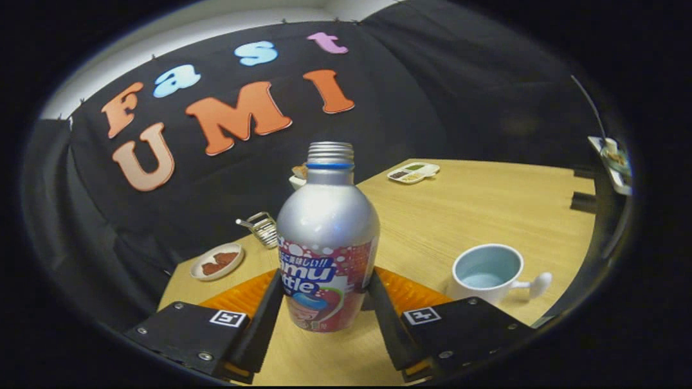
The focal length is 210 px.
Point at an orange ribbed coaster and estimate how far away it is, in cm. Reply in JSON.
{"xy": [245, 292], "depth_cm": 10.4}
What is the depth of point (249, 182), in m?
0.733
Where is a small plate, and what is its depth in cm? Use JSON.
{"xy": [217, 262], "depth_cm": 56.5}
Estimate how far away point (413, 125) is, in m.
0.764
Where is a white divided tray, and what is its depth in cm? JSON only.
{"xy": [412, 172], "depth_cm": 57.9}
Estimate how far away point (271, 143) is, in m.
0.711
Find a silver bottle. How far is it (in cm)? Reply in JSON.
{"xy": [327, 241], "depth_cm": 10.3}
